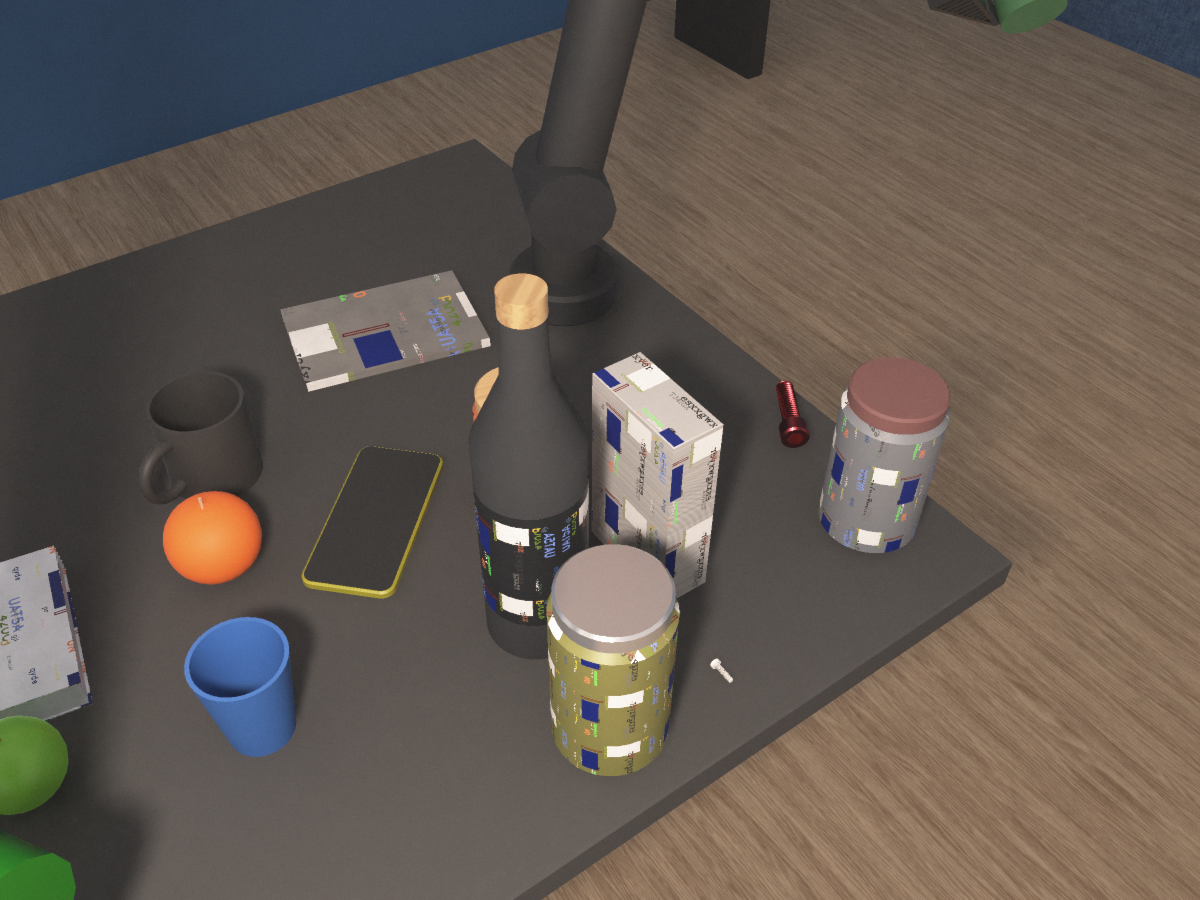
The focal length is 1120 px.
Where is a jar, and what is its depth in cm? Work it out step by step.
Position in the image: (884, 454)
Edges: (853, 548), (910, 360)
Span in pixels = sqrt((910 - 853)^2 + (548 - 360)^2) = 196 px
True span: about 15.4 cm
Depth = focal length * true span / span in pixels = 1120 * 15.4 / 196 = 88.0 cm
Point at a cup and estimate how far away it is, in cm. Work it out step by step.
Position in the image: (241, 671)
Edges: (213, 627), (291, 736)
Span in pixels = sqrt((291 - 213)^2 + (736 - 627)^2) = 134 px
True span: about 9.1 cm
Depth = focal length * true span / span in pixels = 1120 * 9.1 / 134 = 76.1 cm
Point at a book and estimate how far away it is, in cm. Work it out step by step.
Position in the image: (382, 329)
Edges: (294, 350), (471, 306)
Span in pixels = sqrt((471 - 294)^2 + (350 - 306)^2) = 182 px
True span: about 17.3 cm
Depth = focal length * true span / span in pixels = 1120 * 17.3 / 182 = 106.5 cm
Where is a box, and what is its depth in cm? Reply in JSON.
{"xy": [654, 467], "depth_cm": 76.7}
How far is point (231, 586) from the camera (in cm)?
86.1
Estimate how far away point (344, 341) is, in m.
1.062
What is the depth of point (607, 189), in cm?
100.6
